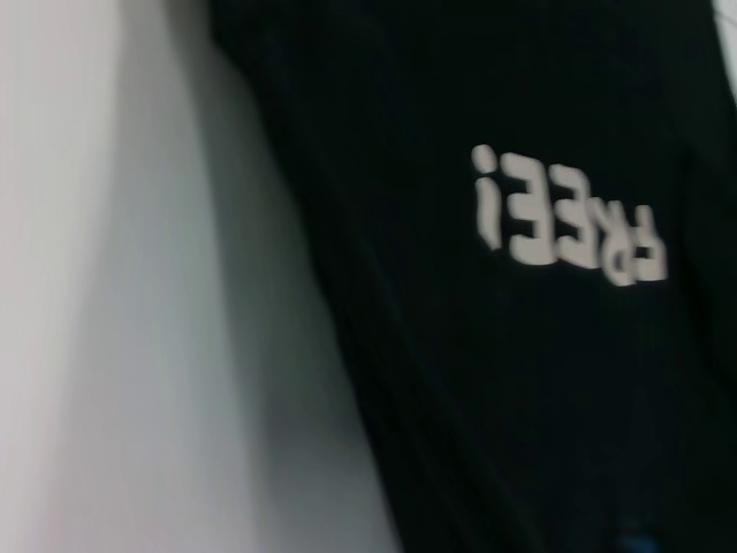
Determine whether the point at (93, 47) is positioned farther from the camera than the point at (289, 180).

no

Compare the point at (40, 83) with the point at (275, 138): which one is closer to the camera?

point at (40, 83)

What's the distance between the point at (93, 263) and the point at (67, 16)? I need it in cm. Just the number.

7.4

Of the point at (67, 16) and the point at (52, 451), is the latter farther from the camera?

no

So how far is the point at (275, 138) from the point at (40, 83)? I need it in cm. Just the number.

7.8

